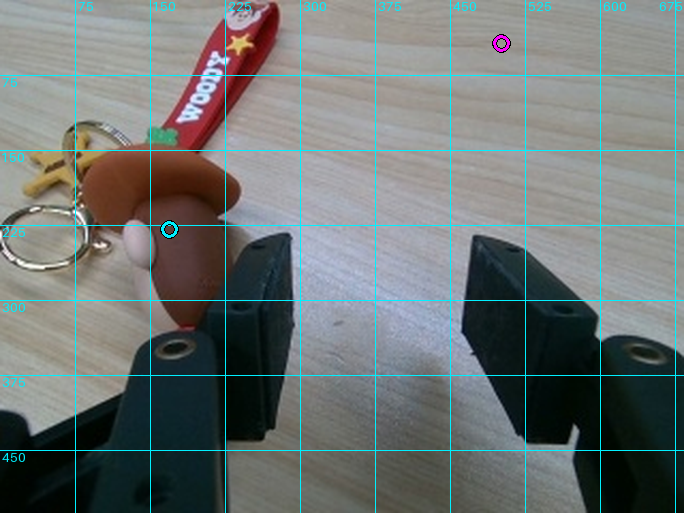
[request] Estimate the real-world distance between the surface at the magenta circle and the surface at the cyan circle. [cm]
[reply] 15.8 centimetres
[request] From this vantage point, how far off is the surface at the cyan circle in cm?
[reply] 10.8 centimetres
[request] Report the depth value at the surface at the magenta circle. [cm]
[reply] 19.2 centimetres
